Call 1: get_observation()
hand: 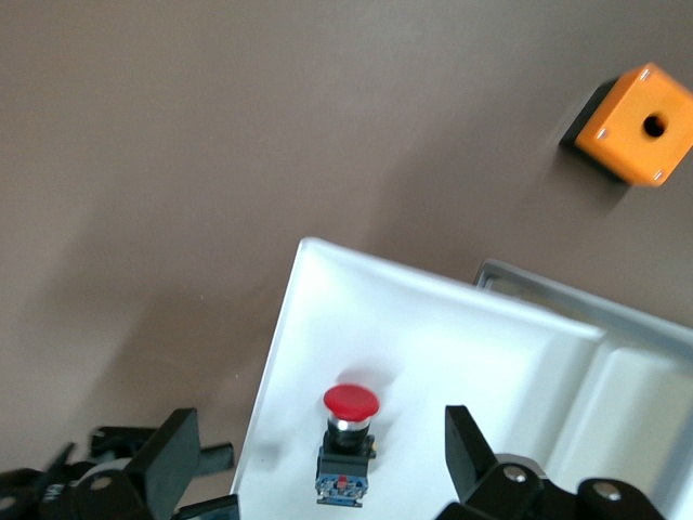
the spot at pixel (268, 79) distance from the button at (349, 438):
0.332 meters
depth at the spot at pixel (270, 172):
0.423 meters
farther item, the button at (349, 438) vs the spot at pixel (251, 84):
the spot at pixel (251, 84)
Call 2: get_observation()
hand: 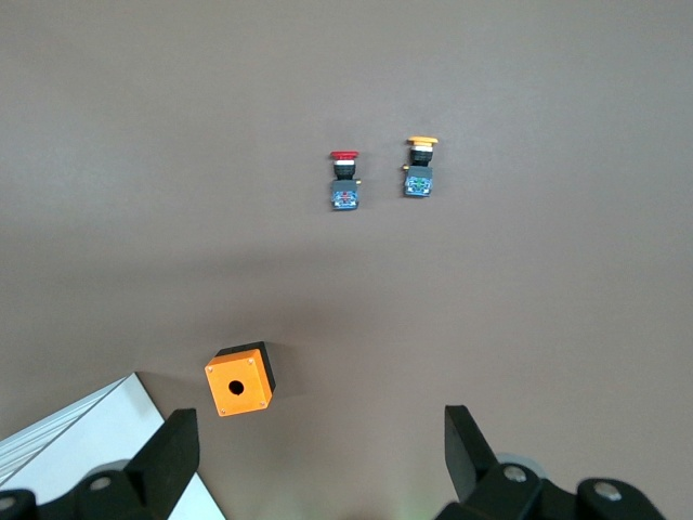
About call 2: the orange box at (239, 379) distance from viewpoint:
0.577 meters
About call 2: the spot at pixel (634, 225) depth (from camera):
0.584 meters
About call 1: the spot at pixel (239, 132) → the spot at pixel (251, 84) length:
0.047 meters
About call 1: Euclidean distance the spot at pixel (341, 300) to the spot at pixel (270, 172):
0.192 meters
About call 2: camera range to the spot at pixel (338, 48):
0.553 meters
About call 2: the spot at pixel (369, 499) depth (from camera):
0.680 meters
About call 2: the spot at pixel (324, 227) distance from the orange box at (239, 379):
0.241 meters
